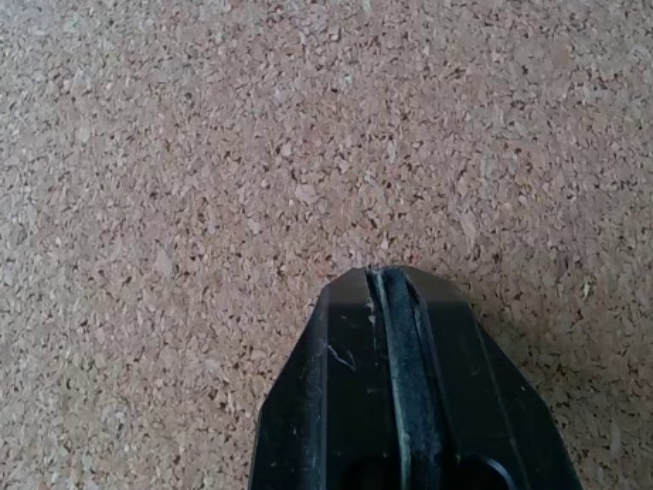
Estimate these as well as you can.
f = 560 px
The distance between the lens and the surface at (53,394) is 11 cm.
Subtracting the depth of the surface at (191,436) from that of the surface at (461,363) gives -4 cm.
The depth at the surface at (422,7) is 12 cm.
